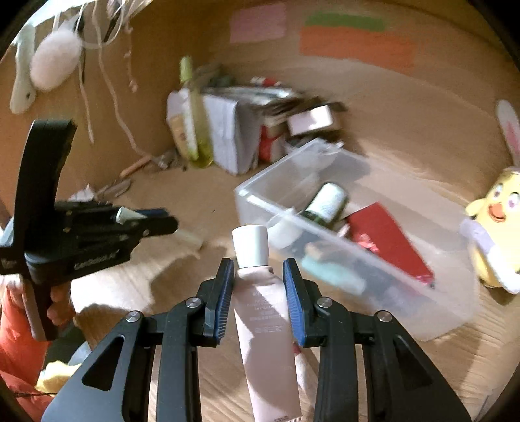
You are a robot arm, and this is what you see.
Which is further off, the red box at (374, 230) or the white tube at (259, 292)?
The red box is the more distant one.
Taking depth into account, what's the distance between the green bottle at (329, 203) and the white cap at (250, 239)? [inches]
My estimate is 4.8 in.
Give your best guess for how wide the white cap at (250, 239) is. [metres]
Maybe 0.021 m.
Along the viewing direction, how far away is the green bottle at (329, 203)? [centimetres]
The depth is 20.6 cm.
